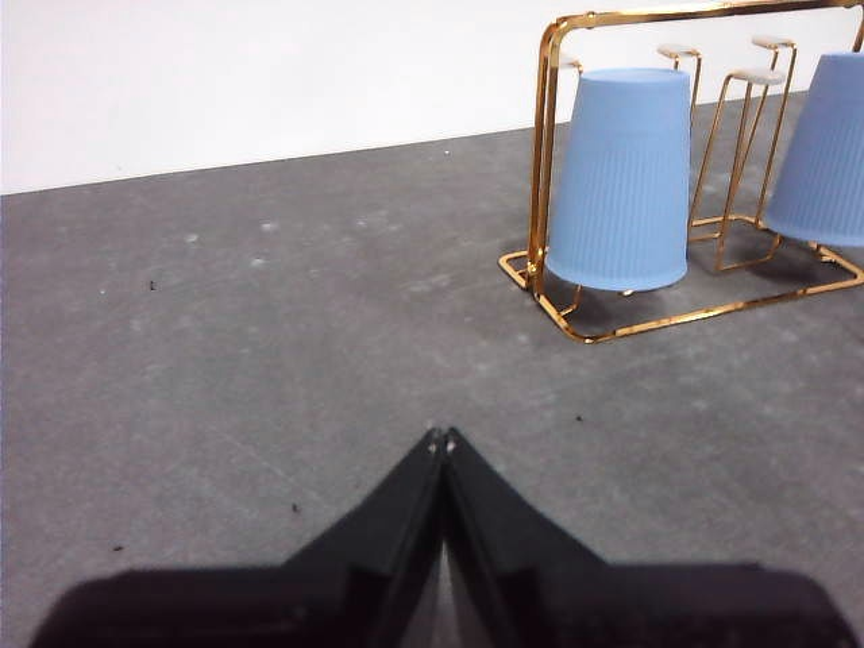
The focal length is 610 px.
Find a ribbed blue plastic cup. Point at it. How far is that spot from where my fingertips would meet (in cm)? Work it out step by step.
Where the fingertips would meet: at (441, 448), depth ~ 13.3 cm
Ribbed blue plastic cup: at (618, 215), depth ~ 32.4 cm
Forward = object depth - fingertip depth = 32.4 - 13.3 = 19.1 cm
Right of the fingertips ~ 9.3 cm
Down from the fingertips ~ -8.5 cm
Distance = sqrt(forward**2 + right**2 + down**2) = sqrt(19.1**2 + 9.3**2 + (-8.5)**2) = 22.9 cm
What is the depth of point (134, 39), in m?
0.605
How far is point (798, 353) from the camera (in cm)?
35.8
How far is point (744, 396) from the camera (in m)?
0.325
